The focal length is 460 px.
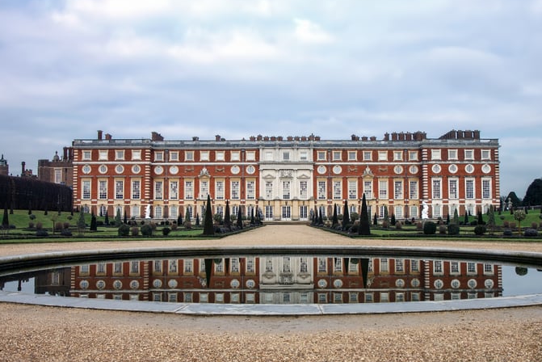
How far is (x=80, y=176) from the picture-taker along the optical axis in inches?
1861

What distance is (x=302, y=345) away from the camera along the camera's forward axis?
15.5 ft

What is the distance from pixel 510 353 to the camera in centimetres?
432

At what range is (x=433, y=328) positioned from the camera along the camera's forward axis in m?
5.33

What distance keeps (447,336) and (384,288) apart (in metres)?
3.68

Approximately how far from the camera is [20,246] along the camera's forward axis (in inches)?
660

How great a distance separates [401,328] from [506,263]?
8.11 meters

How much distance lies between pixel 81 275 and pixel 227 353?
23.6ft

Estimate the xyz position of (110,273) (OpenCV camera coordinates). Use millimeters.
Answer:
(-3805, 2194, 10948)

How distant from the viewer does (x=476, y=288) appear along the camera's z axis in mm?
8399

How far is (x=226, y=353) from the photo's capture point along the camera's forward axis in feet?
14.8

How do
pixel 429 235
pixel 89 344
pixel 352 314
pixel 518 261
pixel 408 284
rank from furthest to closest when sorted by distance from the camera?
pixel 429 235, pixel 518 261, pixel 408 284, pixel 352 314, pixel 89 344

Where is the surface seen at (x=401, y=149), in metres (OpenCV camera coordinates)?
(13.67, -3.24, 47.10)

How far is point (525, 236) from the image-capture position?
19.5m

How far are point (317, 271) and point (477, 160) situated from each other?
40332 millimetres

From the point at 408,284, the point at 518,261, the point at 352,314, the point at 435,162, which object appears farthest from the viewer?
the point at 435,162

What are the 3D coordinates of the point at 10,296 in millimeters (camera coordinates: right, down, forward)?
(-4228, 1869, 7551)

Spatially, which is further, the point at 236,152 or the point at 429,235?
the point at 236,152

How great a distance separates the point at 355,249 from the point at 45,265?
29.6ft

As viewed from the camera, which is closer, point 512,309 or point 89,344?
point 89,344

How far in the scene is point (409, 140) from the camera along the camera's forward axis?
49052mm

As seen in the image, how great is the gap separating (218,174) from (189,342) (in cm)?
4303

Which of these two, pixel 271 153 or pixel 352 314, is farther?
pixel 271 153
